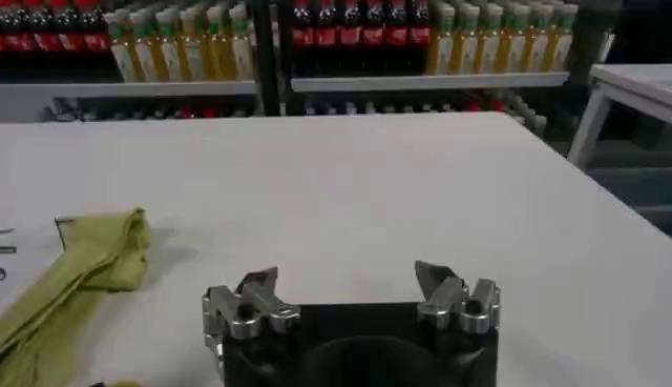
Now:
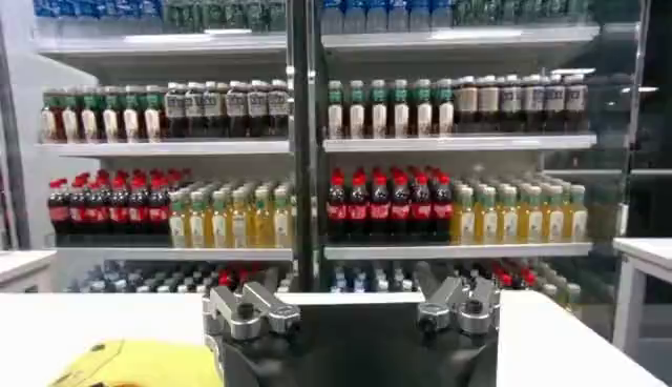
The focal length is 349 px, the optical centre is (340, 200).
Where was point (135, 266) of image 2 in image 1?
[89, 105]
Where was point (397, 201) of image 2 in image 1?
[369, 24]
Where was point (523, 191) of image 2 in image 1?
[510, 12]
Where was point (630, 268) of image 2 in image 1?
[599, 96]
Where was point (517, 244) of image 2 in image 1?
[493, 74]
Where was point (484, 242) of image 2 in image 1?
[460, 72]
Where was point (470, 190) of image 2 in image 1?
[452, 11]
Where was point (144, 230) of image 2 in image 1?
[84, 62]
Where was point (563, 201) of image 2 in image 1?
[551, 24]
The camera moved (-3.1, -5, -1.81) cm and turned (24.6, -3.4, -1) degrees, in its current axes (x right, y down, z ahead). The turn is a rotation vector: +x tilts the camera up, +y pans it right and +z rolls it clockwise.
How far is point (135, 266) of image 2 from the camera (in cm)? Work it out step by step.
Same point in image 1: (89, 105)
Lens distortion: small
Corrected for the turn = (89, 105) rotated by (-24.6, 3.4, 1) degrees = (125, 254)
Disparity in y = 254 - 266 = -12 px
Pixels from centre = 254 - 200 = 54 px
Depth = (focal length * move down - pixels from centre * move ahead) / disparity = (349 * (-5) - 54 * (-1.81)) / (-12) = (-1745 - (-97.74)) / (-12) = -1647.26 / (-12) = 137.3 cm
